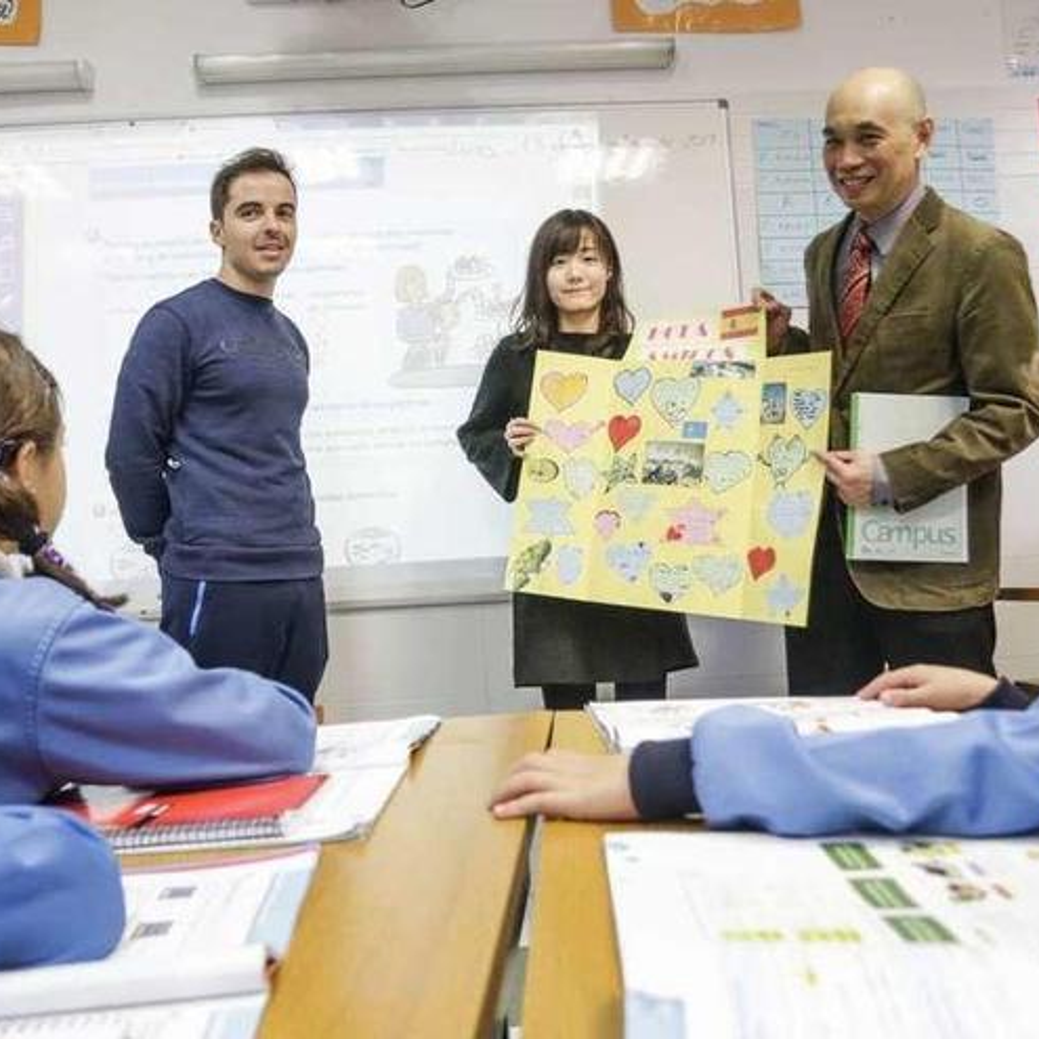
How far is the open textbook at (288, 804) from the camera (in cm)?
90.5
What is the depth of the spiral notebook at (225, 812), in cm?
81.7
